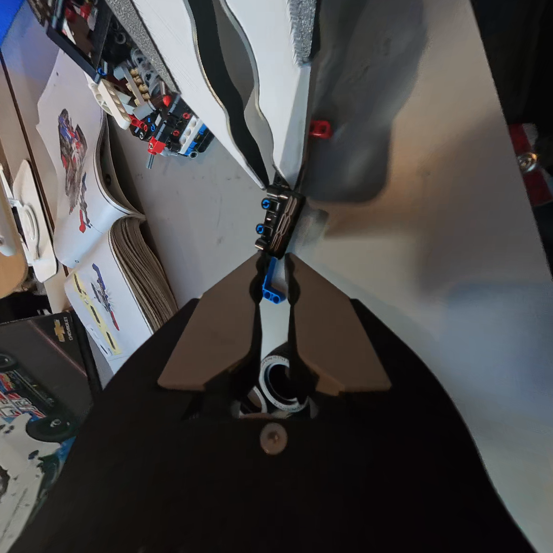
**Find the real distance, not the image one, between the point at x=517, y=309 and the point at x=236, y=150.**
Roughly 16 centimeters

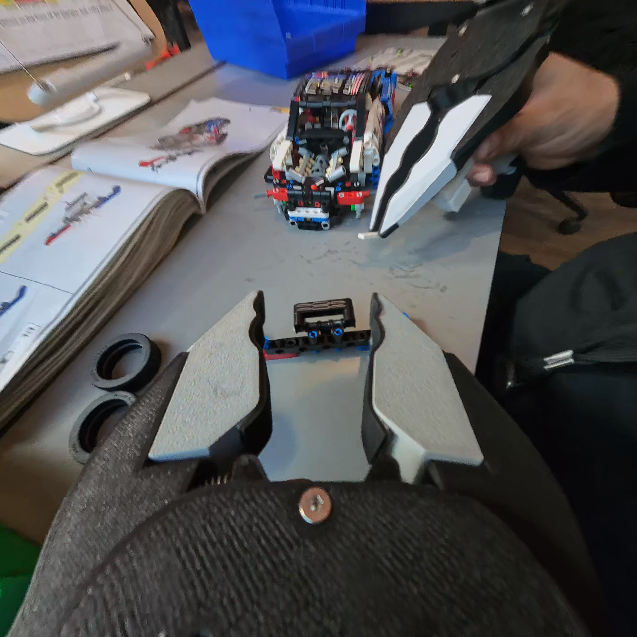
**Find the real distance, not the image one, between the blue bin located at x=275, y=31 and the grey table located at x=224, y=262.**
Roughly 45 centimeters

